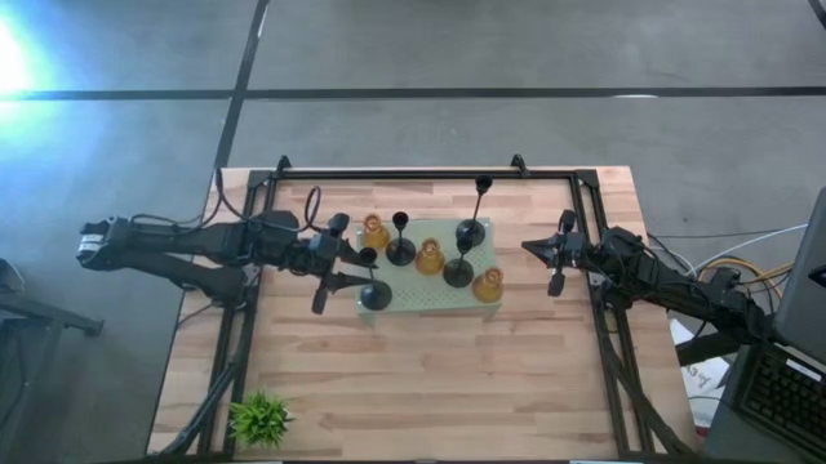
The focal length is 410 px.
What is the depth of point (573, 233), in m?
0.838
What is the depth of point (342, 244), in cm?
75.8
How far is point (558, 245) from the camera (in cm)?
90.4
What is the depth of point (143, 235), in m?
0.685
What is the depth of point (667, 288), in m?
0.841
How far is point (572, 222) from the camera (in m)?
0.900
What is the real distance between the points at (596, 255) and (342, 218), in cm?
53.3
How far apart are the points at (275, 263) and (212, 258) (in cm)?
10.2
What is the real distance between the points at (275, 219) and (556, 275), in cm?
57.0
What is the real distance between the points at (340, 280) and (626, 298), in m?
0.639
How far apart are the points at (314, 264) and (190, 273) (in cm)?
33.2
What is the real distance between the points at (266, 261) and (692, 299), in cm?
84.3
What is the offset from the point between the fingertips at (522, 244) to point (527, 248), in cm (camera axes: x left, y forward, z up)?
-1.0, -0.7, -0.8
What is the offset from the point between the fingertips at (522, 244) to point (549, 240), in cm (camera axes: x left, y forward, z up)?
-5.3, -2.3, 0.9
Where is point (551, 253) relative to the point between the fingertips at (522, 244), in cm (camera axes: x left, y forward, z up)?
-5.2, -4.3, -1.8
